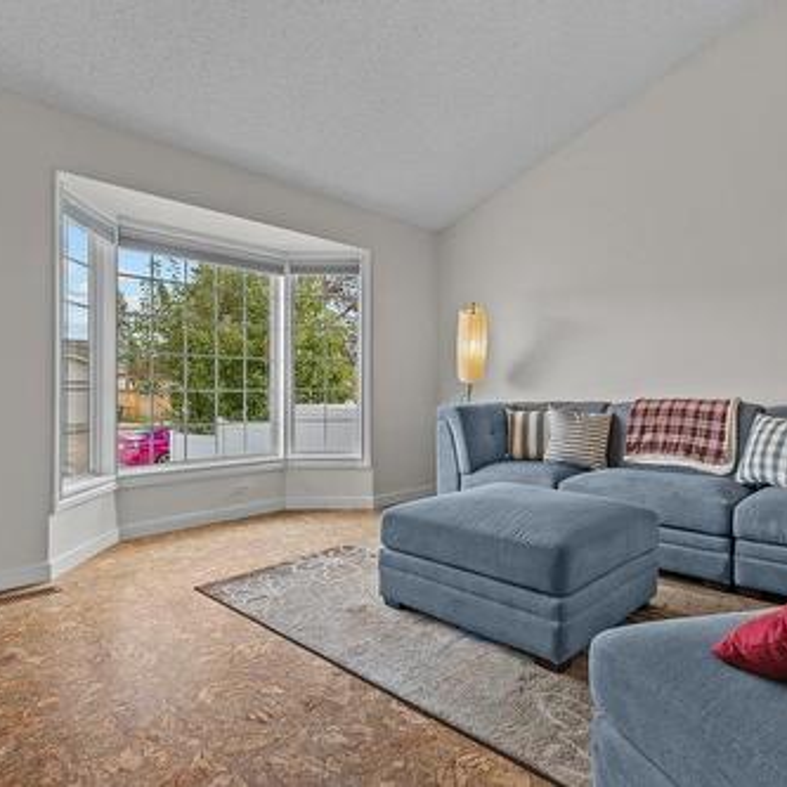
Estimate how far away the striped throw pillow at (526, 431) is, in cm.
402.7
